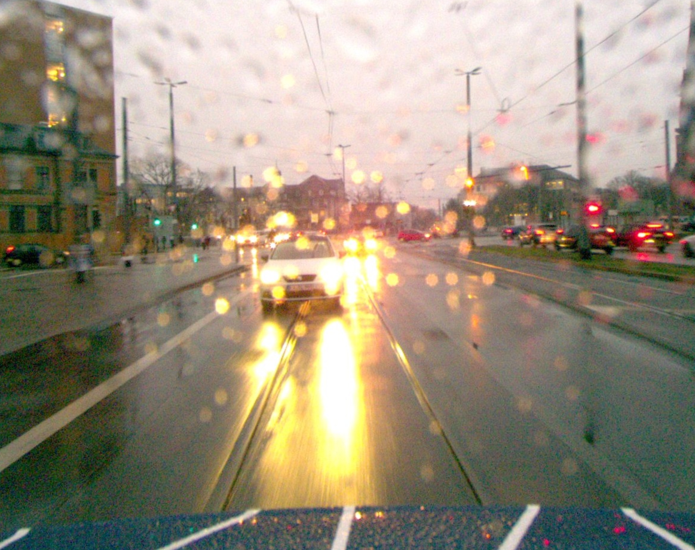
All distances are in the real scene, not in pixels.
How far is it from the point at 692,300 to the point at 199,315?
33.2ft

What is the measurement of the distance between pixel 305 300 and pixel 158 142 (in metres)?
22.2

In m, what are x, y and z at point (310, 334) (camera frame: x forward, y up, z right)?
(8.88, -0.94, -0.60)

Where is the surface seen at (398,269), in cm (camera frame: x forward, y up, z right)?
(2180, 29, 204)

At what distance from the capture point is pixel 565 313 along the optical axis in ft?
32.4

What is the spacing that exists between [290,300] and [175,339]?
8.51ft

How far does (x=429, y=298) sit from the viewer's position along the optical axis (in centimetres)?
1249

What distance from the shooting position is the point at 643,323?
8667 mm

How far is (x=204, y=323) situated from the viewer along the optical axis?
1051 cm

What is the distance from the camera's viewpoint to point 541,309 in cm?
1022

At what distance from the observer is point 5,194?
55012 millimetres

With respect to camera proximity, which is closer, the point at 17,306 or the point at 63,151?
the point at 17,306

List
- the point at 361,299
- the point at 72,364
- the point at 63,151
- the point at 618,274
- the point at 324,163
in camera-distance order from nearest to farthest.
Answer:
the point at 72,364 → the point at 361,299 → the point at 618,274 → the point at 324,163 → the point at 63,151

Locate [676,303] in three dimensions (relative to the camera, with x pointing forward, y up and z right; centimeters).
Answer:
(1059, -53, 639)

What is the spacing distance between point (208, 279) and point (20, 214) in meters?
53.9

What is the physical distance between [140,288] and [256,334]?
8987 millimetres

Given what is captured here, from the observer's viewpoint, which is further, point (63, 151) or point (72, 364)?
point (63, 151)

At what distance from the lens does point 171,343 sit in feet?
28.4

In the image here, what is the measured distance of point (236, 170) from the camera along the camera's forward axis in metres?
69.6

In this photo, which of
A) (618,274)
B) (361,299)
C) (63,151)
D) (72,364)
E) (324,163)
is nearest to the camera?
(72,364)

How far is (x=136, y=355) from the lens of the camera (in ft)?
26.1

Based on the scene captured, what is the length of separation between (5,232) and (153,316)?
176 feet

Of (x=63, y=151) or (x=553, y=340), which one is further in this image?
(x=63, y=151)
